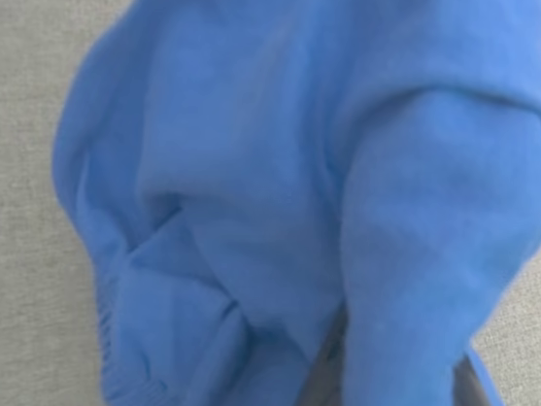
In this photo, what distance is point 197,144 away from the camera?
0.102m

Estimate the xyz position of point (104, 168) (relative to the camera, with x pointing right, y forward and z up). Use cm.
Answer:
(-4.2, 13.6, 0.8)

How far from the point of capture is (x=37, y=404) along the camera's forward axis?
15.9cm

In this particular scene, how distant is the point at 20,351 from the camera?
0.535ft

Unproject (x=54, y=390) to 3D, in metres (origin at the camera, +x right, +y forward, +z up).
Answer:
(-0.066, 0.160, -0.059)

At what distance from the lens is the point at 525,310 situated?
18.5 centimetres

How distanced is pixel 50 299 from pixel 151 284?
0.063 m

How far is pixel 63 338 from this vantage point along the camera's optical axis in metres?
0.165

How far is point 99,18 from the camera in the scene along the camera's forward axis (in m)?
0.202

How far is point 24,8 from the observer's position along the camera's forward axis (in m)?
0.201

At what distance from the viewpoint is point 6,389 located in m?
0.160

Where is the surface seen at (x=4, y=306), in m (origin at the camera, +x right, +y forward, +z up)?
(-0.082, 0.167, -0.033)

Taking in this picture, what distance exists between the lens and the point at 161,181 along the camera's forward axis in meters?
0.107
